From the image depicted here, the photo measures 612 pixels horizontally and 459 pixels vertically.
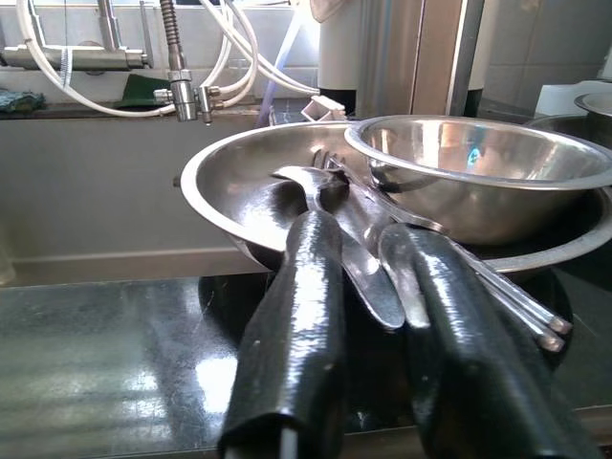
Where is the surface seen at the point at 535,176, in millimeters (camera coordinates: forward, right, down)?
(194, 118, -23)

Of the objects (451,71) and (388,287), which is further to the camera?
(451,71)

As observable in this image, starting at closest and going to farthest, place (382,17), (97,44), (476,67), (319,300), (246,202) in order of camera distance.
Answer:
(319,300), (246,202), (382,17), (476,67), (97,44)

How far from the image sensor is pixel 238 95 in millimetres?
438

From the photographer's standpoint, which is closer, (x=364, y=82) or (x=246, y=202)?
(x=246, y=202)

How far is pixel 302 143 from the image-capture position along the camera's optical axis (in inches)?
10.21

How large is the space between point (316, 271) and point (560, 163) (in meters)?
0.173

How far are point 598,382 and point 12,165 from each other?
0.654 meters

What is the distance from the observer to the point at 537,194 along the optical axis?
141 millimetres

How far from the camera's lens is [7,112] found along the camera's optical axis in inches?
19.83

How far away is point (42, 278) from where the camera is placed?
0.569 meters

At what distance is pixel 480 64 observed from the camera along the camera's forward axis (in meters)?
0.453

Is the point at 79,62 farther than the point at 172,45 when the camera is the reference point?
Yes

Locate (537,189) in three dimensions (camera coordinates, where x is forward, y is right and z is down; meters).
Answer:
(0.138, 0.085, -0.012)

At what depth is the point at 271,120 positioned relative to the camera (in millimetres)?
463

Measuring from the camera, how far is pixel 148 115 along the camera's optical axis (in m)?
0.509

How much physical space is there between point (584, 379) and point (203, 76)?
21.94 inches

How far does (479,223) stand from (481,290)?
0.101 meters

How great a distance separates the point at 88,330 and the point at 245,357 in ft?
0.359

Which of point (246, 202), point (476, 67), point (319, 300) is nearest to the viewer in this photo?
point (319, 300)

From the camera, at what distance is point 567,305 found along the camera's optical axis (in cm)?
15.2

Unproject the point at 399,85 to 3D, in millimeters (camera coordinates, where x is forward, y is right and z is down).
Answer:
(366, 90, -131)

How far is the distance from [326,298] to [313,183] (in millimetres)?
131
